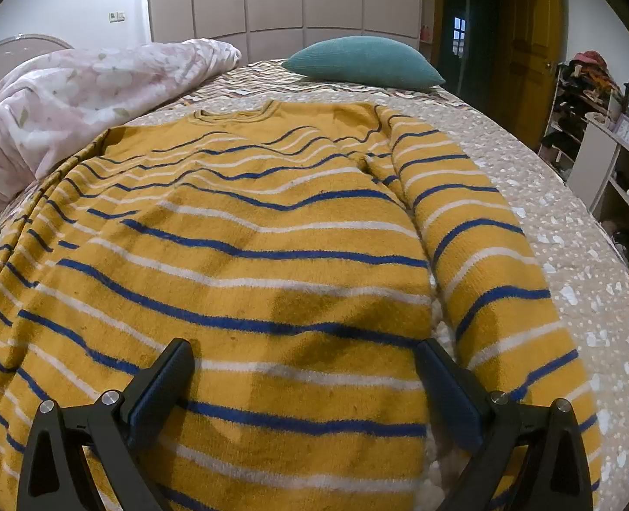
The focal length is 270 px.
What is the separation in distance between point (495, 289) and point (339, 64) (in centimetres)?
65.5

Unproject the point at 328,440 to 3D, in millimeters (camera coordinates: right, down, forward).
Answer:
(5, 64, 76)

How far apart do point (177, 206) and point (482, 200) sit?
183mm

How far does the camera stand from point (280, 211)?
14.9 centimetres

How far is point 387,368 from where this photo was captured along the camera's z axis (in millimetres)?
95

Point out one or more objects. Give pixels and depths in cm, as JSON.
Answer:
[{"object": "teal pillow", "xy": [365, 62], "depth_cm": 52.1}, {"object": "yellow sweater", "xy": [266, 233], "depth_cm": 13.6}]

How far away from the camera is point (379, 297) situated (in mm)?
104

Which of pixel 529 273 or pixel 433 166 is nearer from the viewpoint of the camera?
pixel 529 273

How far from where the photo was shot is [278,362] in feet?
0.297

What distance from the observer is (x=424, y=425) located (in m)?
0.080

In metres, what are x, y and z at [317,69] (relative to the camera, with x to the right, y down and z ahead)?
(0.012, -0.466, 0.551)

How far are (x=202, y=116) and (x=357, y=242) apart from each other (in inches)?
12.16

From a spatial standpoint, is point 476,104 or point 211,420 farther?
point 476,104

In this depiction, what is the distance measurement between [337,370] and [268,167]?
0.470ft

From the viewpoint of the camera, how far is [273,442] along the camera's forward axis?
75 millimetres

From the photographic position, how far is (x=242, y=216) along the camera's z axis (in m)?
0.143

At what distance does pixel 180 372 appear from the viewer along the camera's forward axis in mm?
86

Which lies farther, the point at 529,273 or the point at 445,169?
the point at 445,169
